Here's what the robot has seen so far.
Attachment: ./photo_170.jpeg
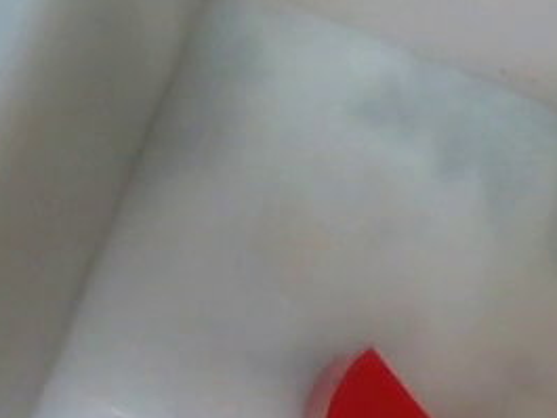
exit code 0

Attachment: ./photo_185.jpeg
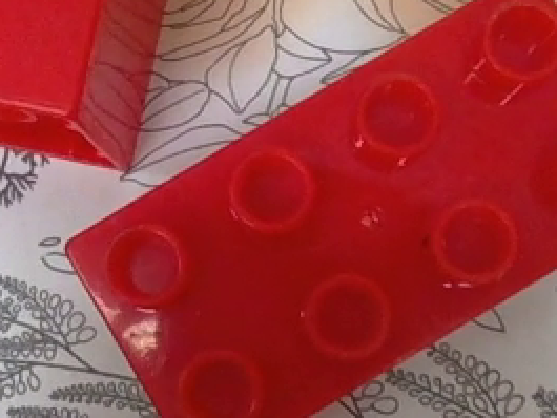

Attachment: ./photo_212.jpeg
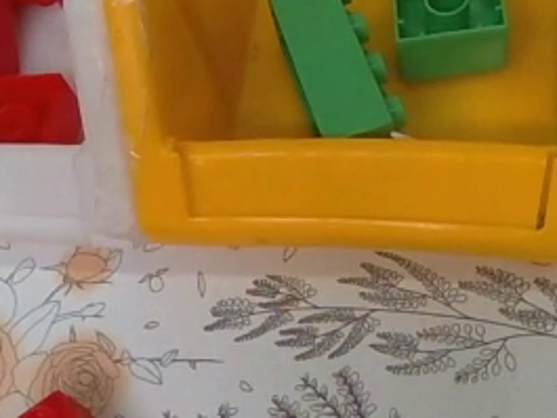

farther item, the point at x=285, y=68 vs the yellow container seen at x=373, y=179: the point at x=285, y=68
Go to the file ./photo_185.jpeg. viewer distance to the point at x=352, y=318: 0.09m
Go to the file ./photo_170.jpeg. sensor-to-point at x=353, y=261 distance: 0.16m
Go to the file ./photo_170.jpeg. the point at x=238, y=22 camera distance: 0.17m
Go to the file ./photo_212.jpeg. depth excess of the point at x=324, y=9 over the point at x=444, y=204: 0.04m
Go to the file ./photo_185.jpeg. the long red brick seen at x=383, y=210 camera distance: 0.09m
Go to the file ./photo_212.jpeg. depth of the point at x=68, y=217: 0.23m
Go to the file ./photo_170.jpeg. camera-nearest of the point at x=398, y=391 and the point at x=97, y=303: the point at x=398, y=391
